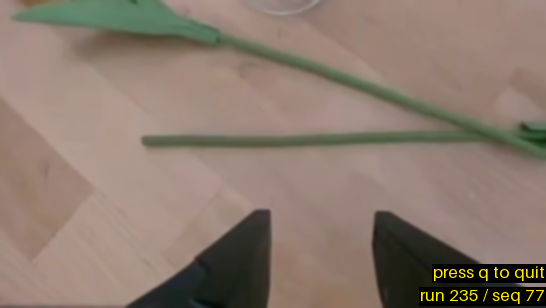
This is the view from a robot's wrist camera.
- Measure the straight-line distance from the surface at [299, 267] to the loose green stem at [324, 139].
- 63 millimeters
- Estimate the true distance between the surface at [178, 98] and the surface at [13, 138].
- 94 millimeters
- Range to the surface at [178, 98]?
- 217 millimeters
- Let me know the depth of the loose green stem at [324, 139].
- 202 millimeters
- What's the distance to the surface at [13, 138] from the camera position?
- 223 millimeters
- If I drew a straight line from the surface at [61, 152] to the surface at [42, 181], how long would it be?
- 18 millimeters
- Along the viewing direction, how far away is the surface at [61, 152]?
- 218 millimeters
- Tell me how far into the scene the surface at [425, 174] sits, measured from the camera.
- 193 millimeters
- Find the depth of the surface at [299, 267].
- 190 millimeters
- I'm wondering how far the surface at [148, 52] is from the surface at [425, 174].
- 161 millimeters
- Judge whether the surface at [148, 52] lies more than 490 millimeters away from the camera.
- No
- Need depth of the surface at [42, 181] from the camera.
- 215 millimeters
